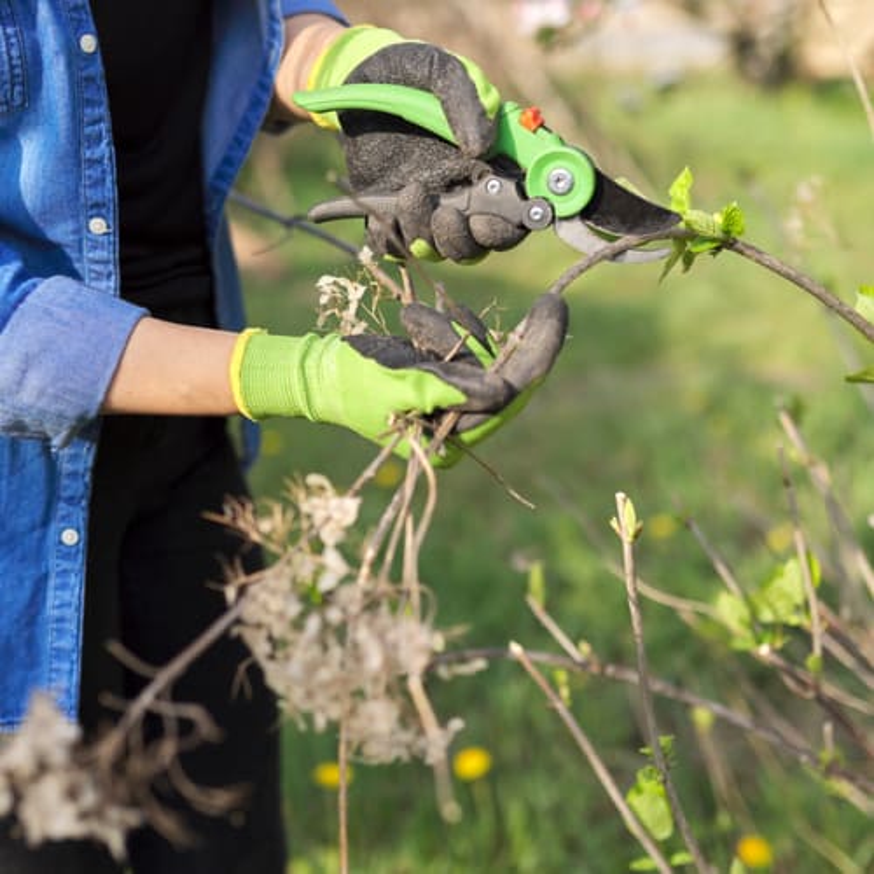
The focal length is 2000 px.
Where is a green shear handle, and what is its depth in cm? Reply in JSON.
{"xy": [511, 137], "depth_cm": 108.1}
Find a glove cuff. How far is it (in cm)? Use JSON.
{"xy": [346, 62], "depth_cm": 115.5}
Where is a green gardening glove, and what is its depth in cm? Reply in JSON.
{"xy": [399, 376], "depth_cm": 93.7}
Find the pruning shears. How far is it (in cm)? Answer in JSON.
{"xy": [507, 193], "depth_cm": 106.9}
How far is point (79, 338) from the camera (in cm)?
98.6
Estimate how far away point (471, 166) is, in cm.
107.6
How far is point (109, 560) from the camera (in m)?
1.189
